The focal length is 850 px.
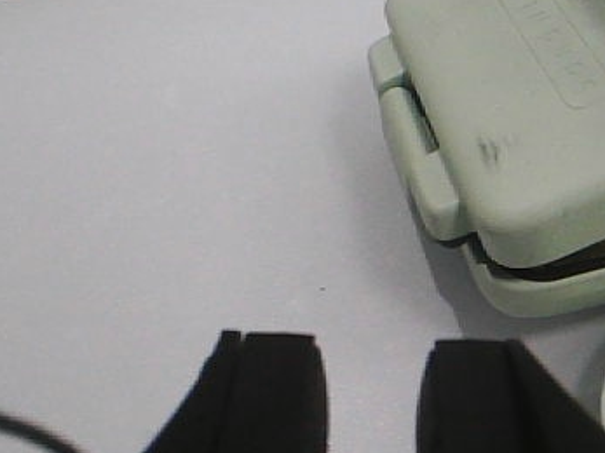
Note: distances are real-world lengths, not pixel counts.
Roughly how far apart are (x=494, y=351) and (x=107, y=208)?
0.543m

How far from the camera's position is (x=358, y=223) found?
56.6 centimetres

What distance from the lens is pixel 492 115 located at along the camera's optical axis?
451mm

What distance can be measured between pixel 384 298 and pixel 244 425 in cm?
43.1

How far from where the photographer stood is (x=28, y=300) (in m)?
0.578

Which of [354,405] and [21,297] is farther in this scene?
[21,297]

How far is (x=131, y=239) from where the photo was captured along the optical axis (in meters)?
0.599

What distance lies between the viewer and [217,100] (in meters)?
0.693

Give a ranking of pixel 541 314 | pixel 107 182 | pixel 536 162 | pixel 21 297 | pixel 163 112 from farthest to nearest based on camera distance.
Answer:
1. pixel 163 112
2. pixel 107 182
3. pixel 21 297
4. pixel 541 314
5. pixel 536 162

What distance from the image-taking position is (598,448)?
83 millimetres

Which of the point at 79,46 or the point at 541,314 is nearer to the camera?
the point at 541,314

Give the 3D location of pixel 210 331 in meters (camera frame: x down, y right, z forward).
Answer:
(0.064, -0.055, 0.530)

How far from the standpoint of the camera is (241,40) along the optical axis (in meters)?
0.745

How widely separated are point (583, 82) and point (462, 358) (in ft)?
1.189

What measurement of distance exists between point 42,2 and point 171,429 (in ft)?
2.718

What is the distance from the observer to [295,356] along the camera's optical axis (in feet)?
0.346

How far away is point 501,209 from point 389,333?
12.4cm

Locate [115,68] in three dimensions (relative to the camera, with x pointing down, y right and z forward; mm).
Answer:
(-135, -159, 748)

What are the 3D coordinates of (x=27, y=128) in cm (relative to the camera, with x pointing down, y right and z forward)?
(-8.0, -21.9, 71.1)

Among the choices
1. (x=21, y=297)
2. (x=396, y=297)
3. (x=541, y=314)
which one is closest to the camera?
(x=541, y=314)

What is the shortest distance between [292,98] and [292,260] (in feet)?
0.564

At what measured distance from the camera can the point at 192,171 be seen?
2.086 feet

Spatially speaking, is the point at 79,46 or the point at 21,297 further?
the point at 79,46
